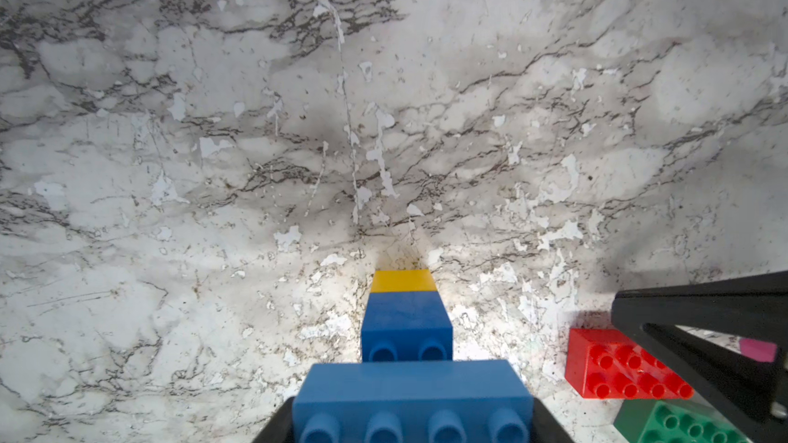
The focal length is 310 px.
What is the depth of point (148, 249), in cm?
17.5
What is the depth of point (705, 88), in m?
0.175
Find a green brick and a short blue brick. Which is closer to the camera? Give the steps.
Green brick: at (681, 431), depth ≈ 18.1 cm
Short blue brick: at (407, 323), depth ≈ 10.8 cm
Compare the depths: 10.8 < 18.1
Closer to the camera: short blue brick
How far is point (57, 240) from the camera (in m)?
0.172
